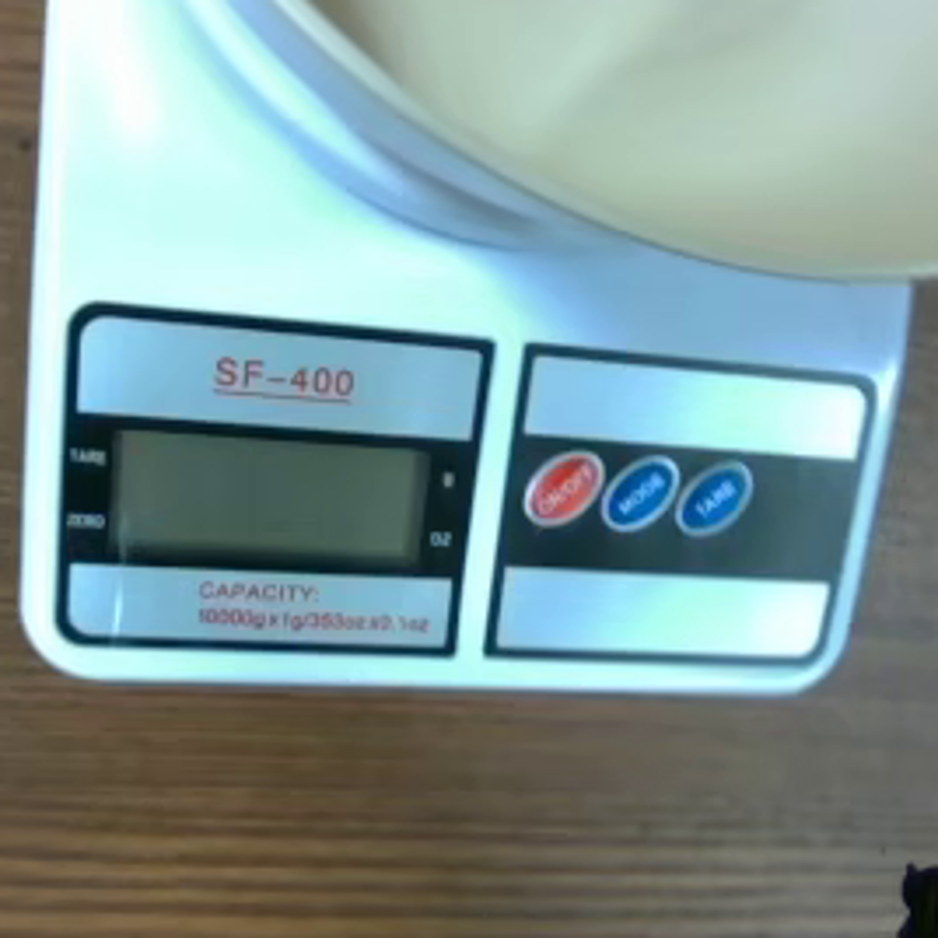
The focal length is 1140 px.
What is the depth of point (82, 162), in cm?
17.1
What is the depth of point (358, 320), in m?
0.18
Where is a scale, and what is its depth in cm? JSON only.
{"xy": [460, 442], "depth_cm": 19.2}
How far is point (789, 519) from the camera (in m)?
0.21
